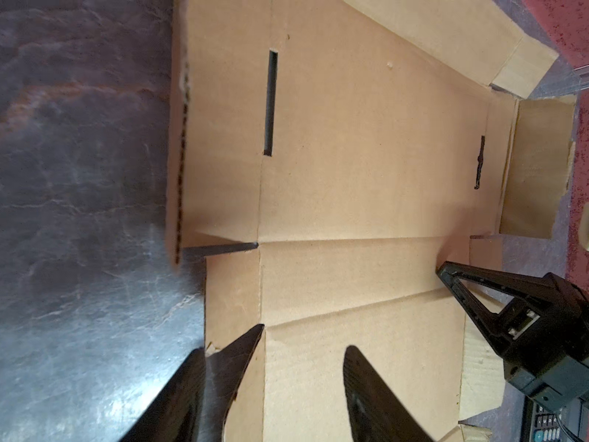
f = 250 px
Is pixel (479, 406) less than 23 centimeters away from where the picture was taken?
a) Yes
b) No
b
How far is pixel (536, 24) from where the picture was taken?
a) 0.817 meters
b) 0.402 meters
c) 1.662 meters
b
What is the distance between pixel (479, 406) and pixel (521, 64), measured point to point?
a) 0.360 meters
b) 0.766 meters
a
